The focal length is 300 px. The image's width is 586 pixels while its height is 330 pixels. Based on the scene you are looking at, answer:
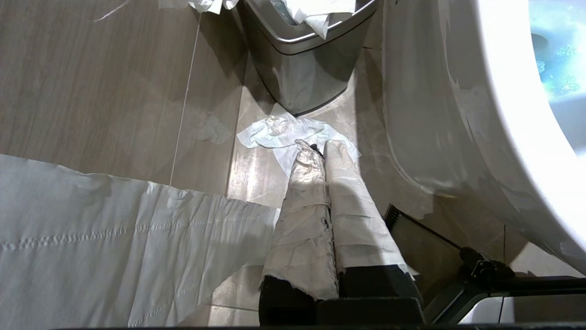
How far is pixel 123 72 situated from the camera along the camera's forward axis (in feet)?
0.888

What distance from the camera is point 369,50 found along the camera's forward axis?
2.342 ft

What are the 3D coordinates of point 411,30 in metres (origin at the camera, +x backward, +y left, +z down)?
(-0.546, -0.216, -0.244)

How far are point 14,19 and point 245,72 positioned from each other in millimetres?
538

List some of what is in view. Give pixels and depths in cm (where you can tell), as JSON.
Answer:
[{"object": "bowl", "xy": [458, 114]}, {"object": "crumpled tissue", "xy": [274, 134], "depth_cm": 65.3}, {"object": "white paper sheet", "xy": [114, 238], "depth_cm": 12.5}]

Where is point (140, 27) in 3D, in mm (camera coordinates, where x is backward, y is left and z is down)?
(-286, 145, -130)

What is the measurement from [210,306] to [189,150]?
0.380 m

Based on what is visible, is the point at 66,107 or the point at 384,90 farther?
the point at 384,90

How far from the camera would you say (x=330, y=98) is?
66.2cm

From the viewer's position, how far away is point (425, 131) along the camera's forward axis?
529 millimetres

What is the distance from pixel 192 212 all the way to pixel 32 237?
0.408 ft

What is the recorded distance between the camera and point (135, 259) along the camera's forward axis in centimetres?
14.4

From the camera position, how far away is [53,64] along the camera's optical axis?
7.98 inches

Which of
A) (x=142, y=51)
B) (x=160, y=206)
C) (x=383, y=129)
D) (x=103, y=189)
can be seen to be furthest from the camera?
(x=383, y=129)

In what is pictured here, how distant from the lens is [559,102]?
16.30 inches

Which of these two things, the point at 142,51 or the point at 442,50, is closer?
the point at 142,51

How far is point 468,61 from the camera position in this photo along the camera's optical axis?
0.281 meters

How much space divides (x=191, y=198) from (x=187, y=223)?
0.018 metres
